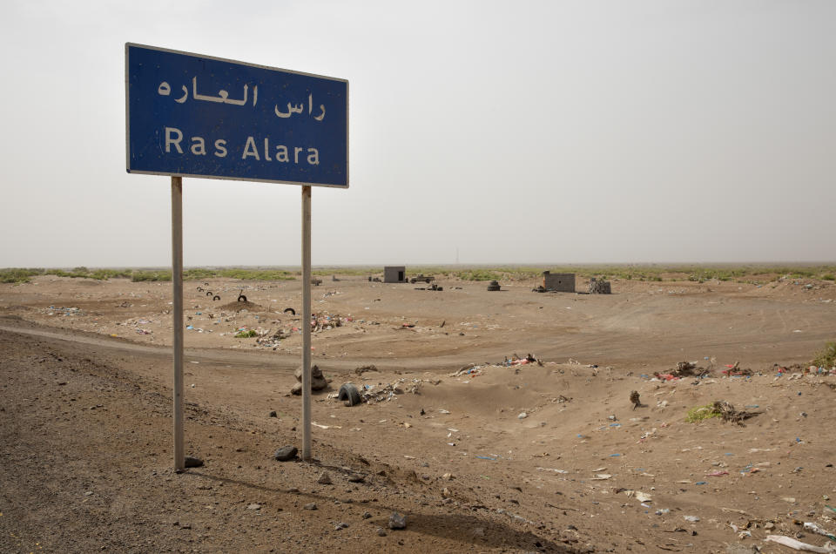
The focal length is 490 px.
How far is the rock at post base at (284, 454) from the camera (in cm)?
440.6
